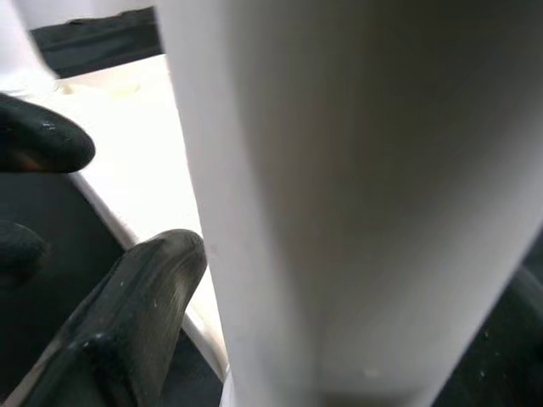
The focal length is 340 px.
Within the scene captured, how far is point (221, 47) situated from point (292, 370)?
61mm

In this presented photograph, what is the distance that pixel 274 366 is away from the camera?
2.67 inches

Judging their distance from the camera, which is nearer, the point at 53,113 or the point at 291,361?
the point at 291,361

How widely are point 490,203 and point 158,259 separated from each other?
0.060 m

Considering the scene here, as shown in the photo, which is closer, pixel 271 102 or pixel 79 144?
pixel 271 102

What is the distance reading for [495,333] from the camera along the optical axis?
0.205 ft

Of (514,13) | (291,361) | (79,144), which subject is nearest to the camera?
(514,13)

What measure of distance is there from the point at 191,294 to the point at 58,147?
71mm

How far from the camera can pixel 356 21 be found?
0.119 feet

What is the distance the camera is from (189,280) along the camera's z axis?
76mm

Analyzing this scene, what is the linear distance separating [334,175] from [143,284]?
0.134ft

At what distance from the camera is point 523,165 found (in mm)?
48

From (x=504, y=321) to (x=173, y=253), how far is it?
6.5cm

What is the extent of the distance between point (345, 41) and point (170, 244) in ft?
0.193

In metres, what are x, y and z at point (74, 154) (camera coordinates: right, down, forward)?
(-0.066, -0.015, 0.114)

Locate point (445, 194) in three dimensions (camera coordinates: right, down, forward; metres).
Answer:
(0.024, -0.001, 0.048)

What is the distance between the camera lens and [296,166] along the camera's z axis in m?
0.049

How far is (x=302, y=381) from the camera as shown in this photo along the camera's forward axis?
6.5 cm

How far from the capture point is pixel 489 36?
37 mm

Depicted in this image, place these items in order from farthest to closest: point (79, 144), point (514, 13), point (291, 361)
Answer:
point (79, 144) > point (291, 361) > point (514, 13)

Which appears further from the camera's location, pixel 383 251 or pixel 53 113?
pixel 53 113

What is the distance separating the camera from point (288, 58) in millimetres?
41

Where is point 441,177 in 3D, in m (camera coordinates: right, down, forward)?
(0.023, -0.003, 0.046)
